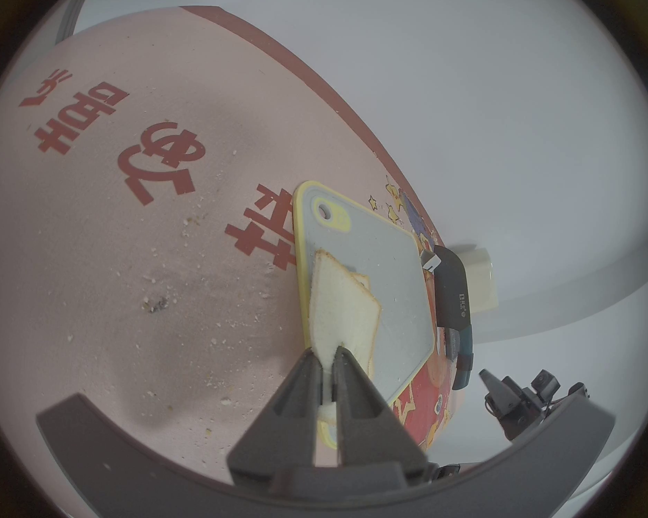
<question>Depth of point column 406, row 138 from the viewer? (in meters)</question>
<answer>0.348 m, roughly.</answer>
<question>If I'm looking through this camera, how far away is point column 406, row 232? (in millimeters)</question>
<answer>Depth: 307 mm.</answer>
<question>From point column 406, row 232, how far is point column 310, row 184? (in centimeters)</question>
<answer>Looks like 22.5 cm.</answer>
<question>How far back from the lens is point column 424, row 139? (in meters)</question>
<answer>About 0.341 m from the camera.</answer>
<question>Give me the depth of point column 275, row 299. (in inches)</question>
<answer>3.9 in, roughly.</answer>
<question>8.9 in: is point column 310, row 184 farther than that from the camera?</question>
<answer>Nope.</answer>
